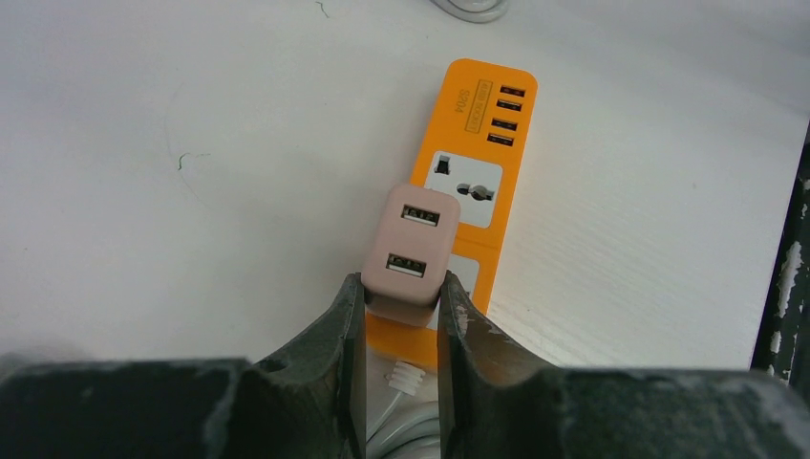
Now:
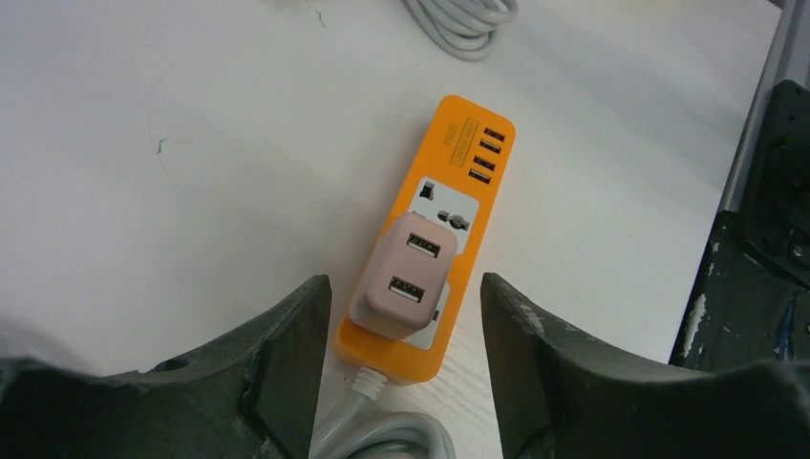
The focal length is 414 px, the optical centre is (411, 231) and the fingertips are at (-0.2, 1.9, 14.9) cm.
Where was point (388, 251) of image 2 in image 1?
[381, 227]
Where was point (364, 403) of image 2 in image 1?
[401, 399]
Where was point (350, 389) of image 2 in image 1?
[388, 386]
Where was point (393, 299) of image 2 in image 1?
[393, 278]
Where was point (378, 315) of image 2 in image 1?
[383, 298]
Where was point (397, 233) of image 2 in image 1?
[389, 207]
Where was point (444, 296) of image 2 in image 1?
[470, 273]
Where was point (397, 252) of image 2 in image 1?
[391, 227]
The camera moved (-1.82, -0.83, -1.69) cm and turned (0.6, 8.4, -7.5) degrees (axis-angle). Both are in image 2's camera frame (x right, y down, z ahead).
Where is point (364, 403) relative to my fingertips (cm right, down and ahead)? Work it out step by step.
In image 1: (401, 399)
Lens distortion: small
Corrected for the turn = (401, 399) rotated by (-0.6, -8.4, 7.5) degrees = (317, 400)
Disparity in x = 317 - 364 = -47 px
Pixels from centre = 317 - 411 = -94 px
Depth = (focal length * move right - pixels from centre * move ahead) / disparity = (414 * (-1.82) - (-94) * (-1.69)) / (-47) = (-753.48 - 158.86) / (-47) = -912.34 / (-47) = 19.4 cm
Right of the camera = (x - centre x) * depth / focal length = (364 - 411) * 19.4 / 414 = -2.2 cm
Down from the camera = (y - centre y) * depth / focal length = (403 - 231) * 19.4 / 414 = 8.1 cm
Offset = (right, down, depth) - fingertips = (-2.2, 8.1, 19.4) - (-0.2, 1.9, 14.9) = (-2.0, 6.2, 4.5) cm
Between the fingers? no
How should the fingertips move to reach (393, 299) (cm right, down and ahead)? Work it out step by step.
In image 1: (393, 278)
Lens distortion: small
Corrected for the turn = (393, 278) rotated by (-0.6, -8.4, 7.5) degrees = (325, 276)
Disparity in x = 325 - 393 = -68 px
Pixels from centre = 325 - 411 = -86 px
Depth = (focal length * move right - pixels from centre * move ahead) / disparity = (414 * (-1.82) - (-86) * (-1.69)) / (-68) = (-753.48 - 145.34) / (-68) = -898.82 / (-68) = 13.2 cm
Right of the camera = (x - centre x) * depth / focal length = (393 - 411) * 13.2 / 414 = -0.6 cm
Down from the camera = (y - centre y) * depth / focal length = (299 - 231) * 13.2 / 414 = 2.2 cm
Offset = (right, down, depth) - fingertips = (-0.6, 2.2, 13.2) - (-0.2, 1.9, 14.9) = (-0.4, 0.3, -1.7) cm
Between the fingers? maybe
